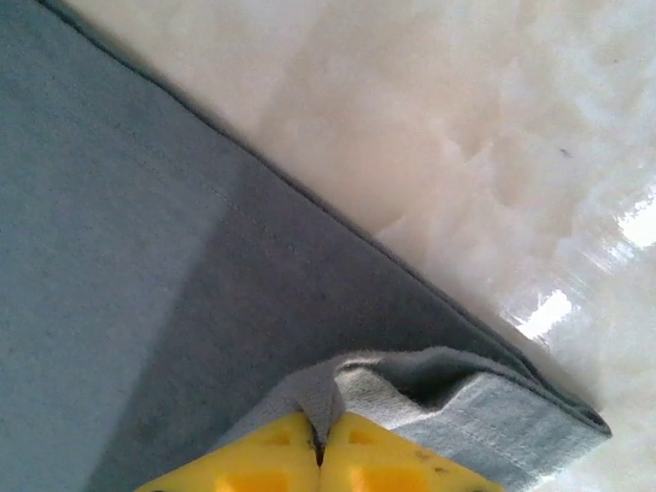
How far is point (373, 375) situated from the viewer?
5.07 inches

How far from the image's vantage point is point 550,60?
0.112 meters

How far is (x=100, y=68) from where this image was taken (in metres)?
0.128

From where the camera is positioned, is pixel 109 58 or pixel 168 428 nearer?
pixel 109 58

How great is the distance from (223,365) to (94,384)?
0.175 ft

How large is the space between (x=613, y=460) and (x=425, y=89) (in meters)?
0.134

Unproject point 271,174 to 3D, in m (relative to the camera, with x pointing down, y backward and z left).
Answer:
(-0.020, -0.133, 0.016)

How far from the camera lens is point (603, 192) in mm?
122

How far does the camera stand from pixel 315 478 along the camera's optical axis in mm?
66

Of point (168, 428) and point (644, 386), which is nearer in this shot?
point (644, 386)

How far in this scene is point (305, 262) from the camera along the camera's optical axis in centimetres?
14.2

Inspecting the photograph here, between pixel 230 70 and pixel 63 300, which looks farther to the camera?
pixel 63 300

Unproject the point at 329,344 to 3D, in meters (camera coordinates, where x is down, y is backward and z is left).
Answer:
(0.031, -0.151, -0.001)

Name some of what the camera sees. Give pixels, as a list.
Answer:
- hem (331, 388)

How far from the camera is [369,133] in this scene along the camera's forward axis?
125 millimetres

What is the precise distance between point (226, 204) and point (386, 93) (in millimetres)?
54

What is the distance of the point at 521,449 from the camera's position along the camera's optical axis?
0.144 metres
